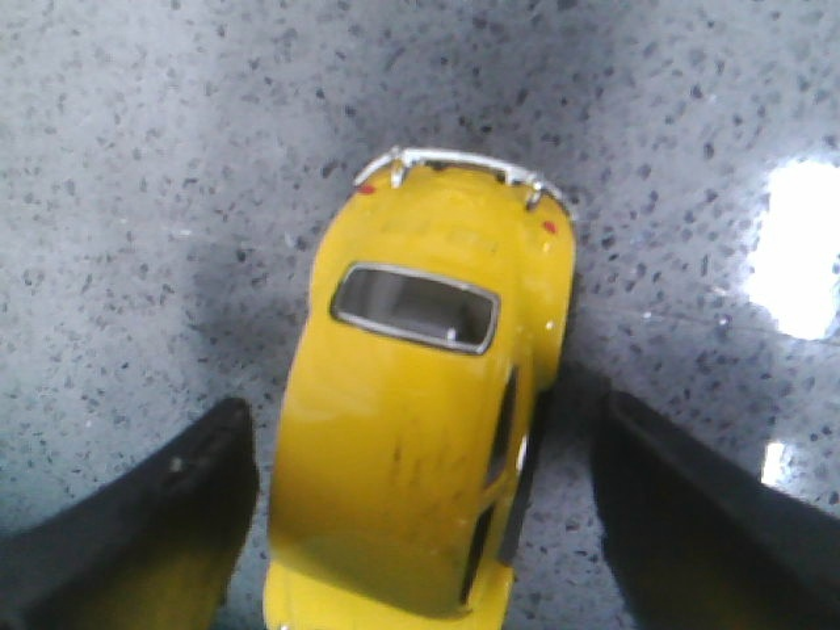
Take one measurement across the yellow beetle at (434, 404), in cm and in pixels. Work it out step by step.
Real span ≈ 4.1 cm
Opposite edges: (290, 374), (529, 424)
Span in pixels = √((529 - 290)² + (424 - 374)²) = 244 px
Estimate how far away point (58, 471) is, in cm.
17.0
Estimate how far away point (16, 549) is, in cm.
6.5
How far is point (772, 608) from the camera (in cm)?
6.2
